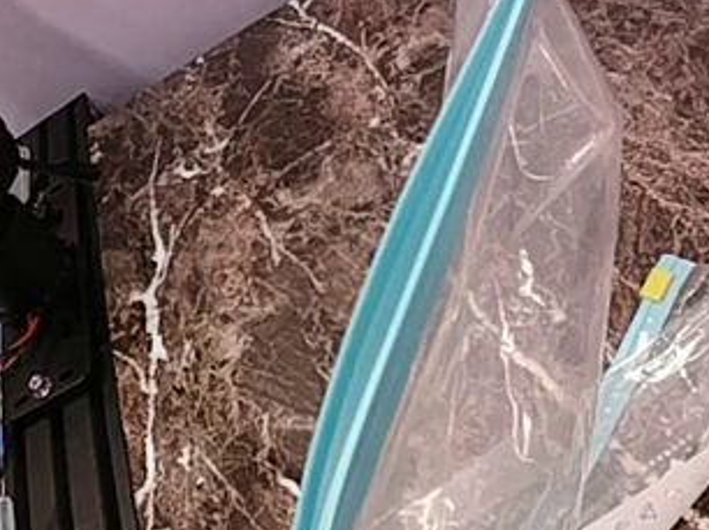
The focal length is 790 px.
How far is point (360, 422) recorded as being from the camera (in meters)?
0.100

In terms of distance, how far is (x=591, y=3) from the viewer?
0.445 m

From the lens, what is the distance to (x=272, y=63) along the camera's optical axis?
54.4 cm

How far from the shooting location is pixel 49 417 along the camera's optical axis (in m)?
0.425

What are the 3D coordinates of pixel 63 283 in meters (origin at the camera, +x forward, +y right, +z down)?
(0.474, -0.182, 0.011)

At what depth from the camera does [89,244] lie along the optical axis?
505mm

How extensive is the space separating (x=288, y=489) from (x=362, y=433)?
25.2 cm

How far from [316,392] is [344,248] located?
0.083m

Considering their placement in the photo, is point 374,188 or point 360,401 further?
point 374,188

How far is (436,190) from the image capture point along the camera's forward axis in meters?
0.109

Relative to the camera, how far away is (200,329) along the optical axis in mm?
417

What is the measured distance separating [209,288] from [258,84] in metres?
0.170

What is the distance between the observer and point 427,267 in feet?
0.346

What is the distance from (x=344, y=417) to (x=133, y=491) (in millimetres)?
305

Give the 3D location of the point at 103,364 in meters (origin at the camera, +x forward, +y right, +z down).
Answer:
(0.434, -0.143, 0.057)

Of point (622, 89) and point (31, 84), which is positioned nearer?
point (622, 89)

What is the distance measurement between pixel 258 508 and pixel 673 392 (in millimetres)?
182

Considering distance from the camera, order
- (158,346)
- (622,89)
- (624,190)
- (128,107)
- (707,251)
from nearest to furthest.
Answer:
1. (707,251)
2. (624,190)
3. (622,89)
4. (158,346)
5. (128,107)

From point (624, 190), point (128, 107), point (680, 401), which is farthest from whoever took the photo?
point (128, 107)

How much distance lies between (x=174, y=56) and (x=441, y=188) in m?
0.578

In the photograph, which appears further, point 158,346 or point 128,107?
point 128,107

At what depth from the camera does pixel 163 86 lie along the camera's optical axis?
1.934 ft

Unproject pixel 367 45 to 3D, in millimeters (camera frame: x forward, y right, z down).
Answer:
(510, 9, -145)
